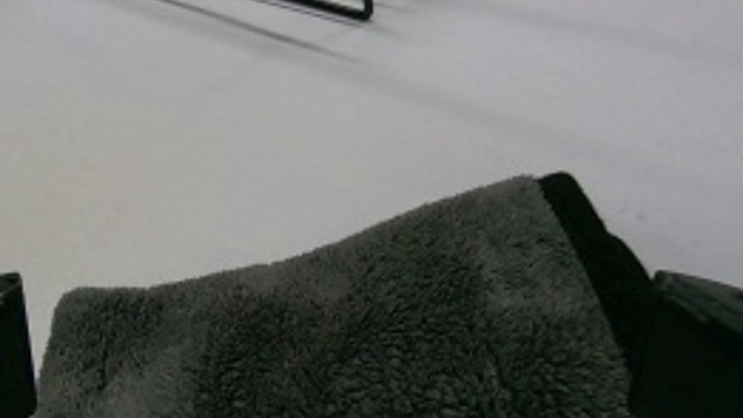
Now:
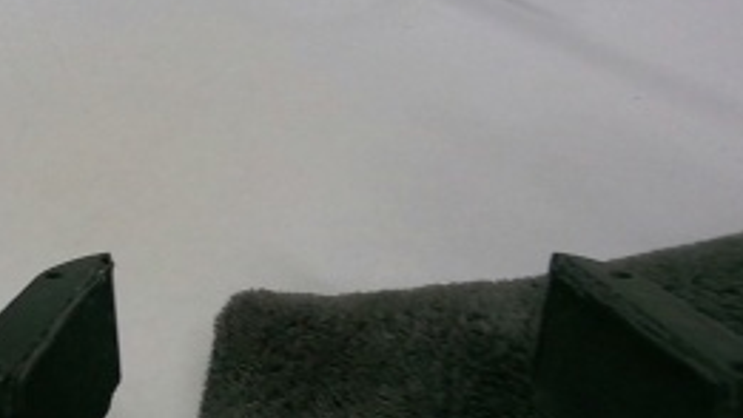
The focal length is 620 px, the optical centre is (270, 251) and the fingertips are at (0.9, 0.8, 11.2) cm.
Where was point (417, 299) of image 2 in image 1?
[203, 282]
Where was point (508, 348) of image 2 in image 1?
[258, 306]
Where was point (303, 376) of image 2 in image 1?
[114, 348]
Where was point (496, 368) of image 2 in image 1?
[248, 322]
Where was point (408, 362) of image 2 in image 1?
[188, 327]
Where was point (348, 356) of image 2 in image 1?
[149, 330]
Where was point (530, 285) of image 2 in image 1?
[290, 261]
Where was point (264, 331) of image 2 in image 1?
[82, 315]
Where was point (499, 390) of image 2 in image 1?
[249, 338]
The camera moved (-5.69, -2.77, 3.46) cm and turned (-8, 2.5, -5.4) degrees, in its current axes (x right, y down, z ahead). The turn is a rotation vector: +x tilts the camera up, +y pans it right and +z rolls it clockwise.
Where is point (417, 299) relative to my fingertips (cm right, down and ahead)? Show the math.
Same point in image 1: (203, 282)
Lens distortion: small
Without the rotation = (203, 282) rotated by (8, -2.5, 5.4) degrees = (177, 187)
Disparity in x = 177 - 417 = -240 px
Pixels from centre = 177 - 270 = -93 px
Depth = (focal length * move right - pixels from centre * move ahead) / disparity = (620 * (-5.69) - (-93) * 3.46) / (-240) = (-3527.8 - (-321.78)) / (-240) = -3206.02 / (-240) = 13.4 cm
Right of the camera = (x - centre x) * depth / focal length = (417 - 270) * 13.4 / 620 = 3.2 cm
Down from the camera = (y - centre y) * depth / focal length = (299 - 251) * 13.4 / 620 = 1.0 cm
From the fingertips = (right, down, depth) - fingertips = (3.2, 1.0, 13.4) - (0.9, 0.8, 11.2) = (2.3, 0.2, 2.2) cm
If I closed now, would that point be between the fingertips? no
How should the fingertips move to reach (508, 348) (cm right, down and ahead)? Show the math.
Same point in image 1: (258, 306)
Lens distortion: small
Without the rotation = (258, 306) rotated by (8, -2.5, 5.4) degrees = (230, 217)
Disparity in x = 230 - 508 = -278 px
Pixels from centre = 230 - 270 = -40 px
Depth = (focal length * move right - pixels from centre * move ahead) / disparity = (620 * (-5.69) - (-40) * 3.46) / (-278) = (-3527.8 - (-138.4)) / (-278) = -3389.4 / (-278) = 12.2 cm
Right of the camera = (x - centre x) * depth / focal length = (508 - 270) * 12.2 / 620 = 4.7 cm
Down from the camera = (y - centre y) * depth / focal length = (348 - 251) * 12.2 / 620 = 1.9 cm
From the fingertips = (right, down, depth) - fingertips = (4.7, 1.9, 12.2) - (0.9, 0.8, 11.2) = (3.8, 1.1, 1.0) cm
If I closed now, would that point be between the fingertips? maybe
